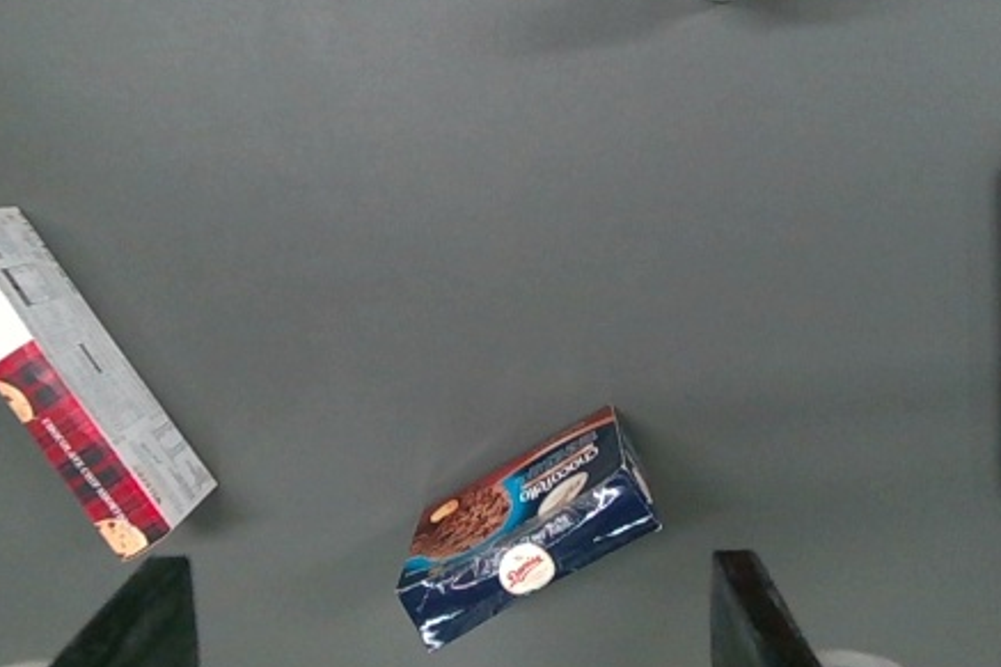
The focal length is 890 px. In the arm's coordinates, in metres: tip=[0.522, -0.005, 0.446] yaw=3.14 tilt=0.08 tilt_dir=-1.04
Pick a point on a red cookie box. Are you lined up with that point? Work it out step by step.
Red cookie box: pixel (51, 377)
Where the gripper would land: (515, 281)
Error right in the picture ≈ -0.273 m
Error up in the picture ≈ -0.042 m
Picture right, in the arm's axes = (cos(yaw), sin(yaw)) = (cos(3.14), sin(3.14)) = (-1.000, 0.002)
Picture up, in the arm's axes = (-sin(yaw), cos(yaw)) = (-0.002, -1.000)
Move = error right · picture right + error up · picture up = -0.273 · (-1.000, 0.002) + (-0.042) · (-0.002, -1.000) = (0.273, 0.041) m
New position = tip + move = (0.522, -0.005) + (0.273, 0.041) = (0.795, 0.036) m
Distance to move = √(0.273² + 0.041²) = 0.276 m
Lined up (within 0.02 m)? 0.276 ≥ 0.02, so no
